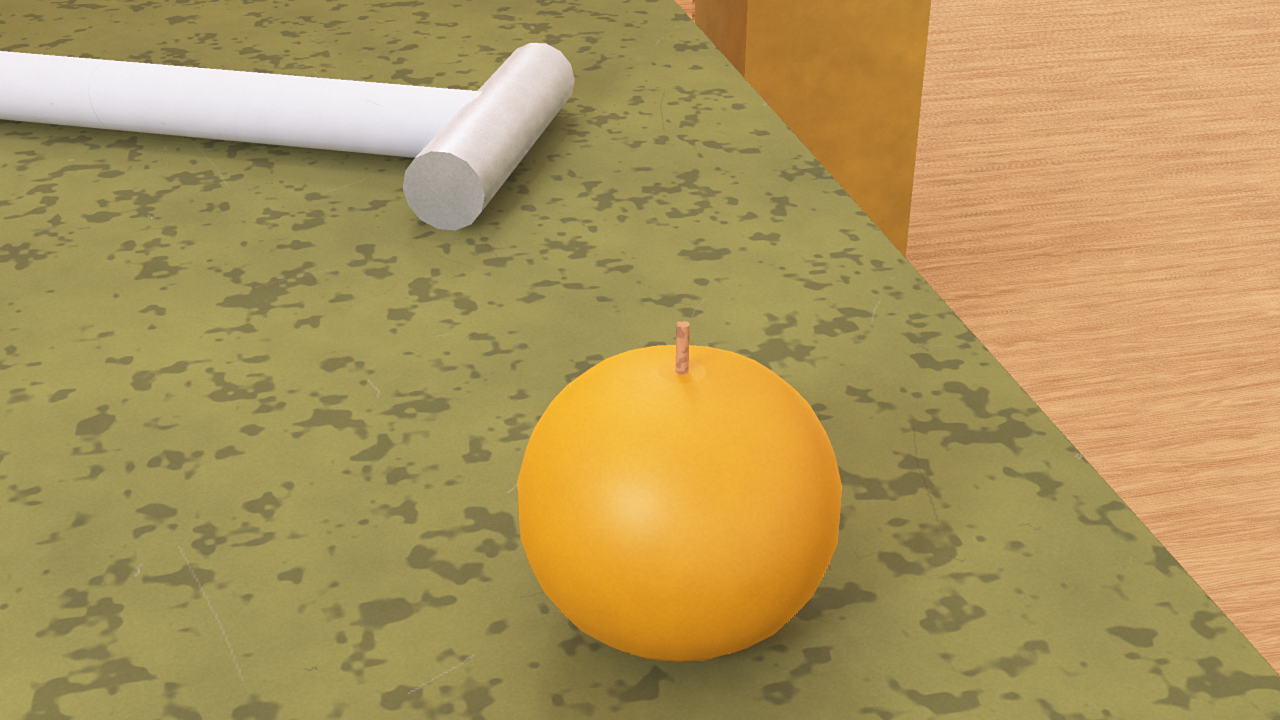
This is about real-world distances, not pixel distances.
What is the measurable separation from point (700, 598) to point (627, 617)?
15mm

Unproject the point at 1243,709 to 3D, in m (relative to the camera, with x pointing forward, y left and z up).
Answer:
(0.302, -0.117, -0.068)

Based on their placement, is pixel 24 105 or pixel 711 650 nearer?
pixel 711 650

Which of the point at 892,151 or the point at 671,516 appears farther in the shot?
the point at 892,151

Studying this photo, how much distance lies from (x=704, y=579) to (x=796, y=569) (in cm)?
1.9

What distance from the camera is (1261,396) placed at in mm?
1833

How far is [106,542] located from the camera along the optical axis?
0.347m

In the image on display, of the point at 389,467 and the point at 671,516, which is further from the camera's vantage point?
the point at 389,467

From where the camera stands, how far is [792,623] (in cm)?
32.4

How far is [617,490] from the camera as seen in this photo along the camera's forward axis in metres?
0.281

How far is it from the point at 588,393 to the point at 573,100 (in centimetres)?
31.9

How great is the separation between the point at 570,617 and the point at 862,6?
1.473 meters

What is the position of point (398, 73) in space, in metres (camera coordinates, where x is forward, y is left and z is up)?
(0.623, 0.097, 0.115)

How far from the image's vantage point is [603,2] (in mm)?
710

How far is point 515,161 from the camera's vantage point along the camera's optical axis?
1.689ft

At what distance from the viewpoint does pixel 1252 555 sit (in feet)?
5.119

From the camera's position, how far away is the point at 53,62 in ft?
1.821
